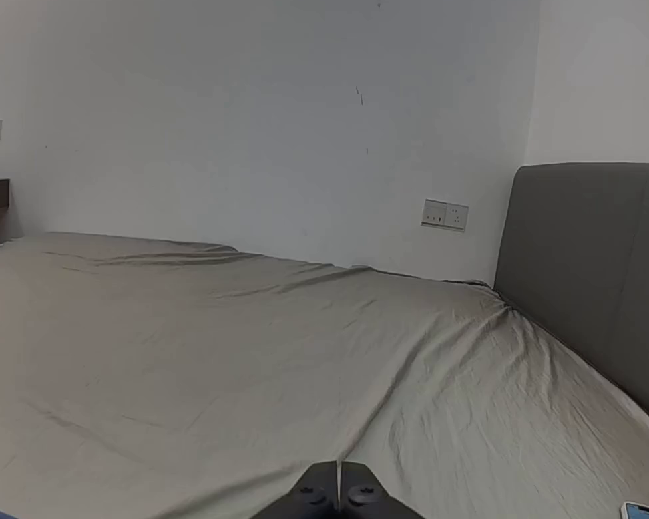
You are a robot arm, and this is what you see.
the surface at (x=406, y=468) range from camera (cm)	40
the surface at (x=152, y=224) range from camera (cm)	146
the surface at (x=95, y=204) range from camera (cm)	145
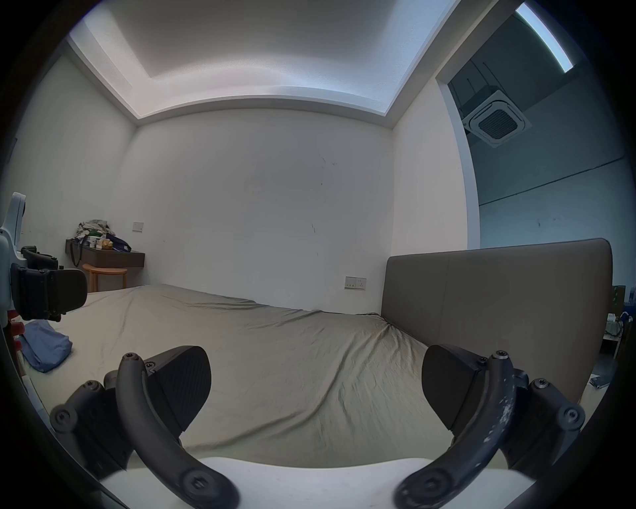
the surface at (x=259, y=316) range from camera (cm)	111
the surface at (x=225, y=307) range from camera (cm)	113
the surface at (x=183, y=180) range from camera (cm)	139
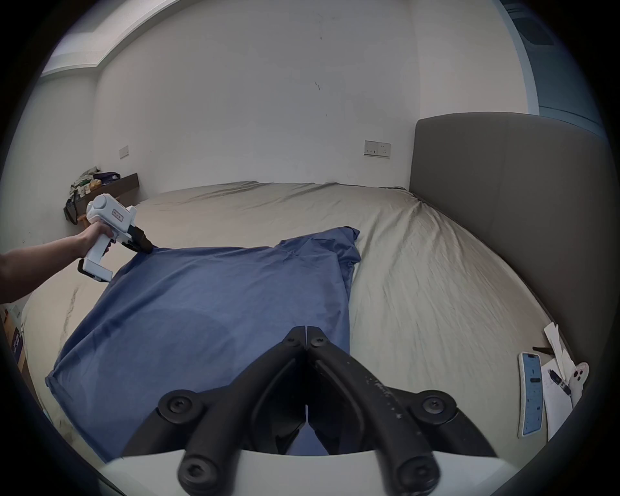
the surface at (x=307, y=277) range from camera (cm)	34
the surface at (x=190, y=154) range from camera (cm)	105
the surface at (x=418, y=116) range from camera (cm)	86
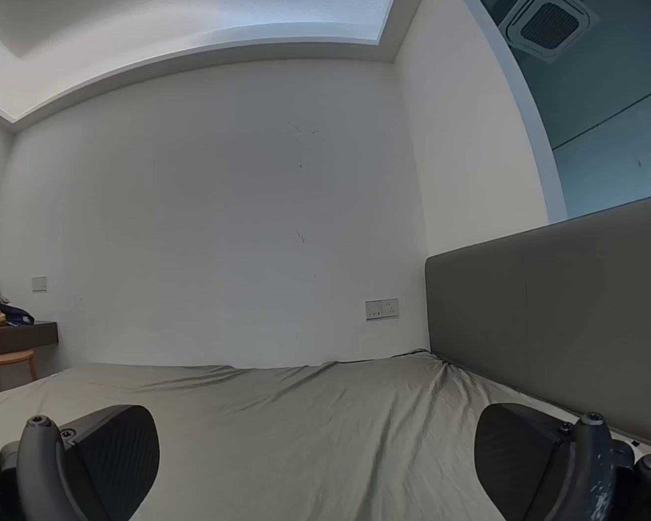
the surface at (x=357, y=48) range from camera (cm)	148
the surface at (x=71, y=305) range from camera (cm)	124
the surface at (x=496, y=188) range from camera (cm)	88
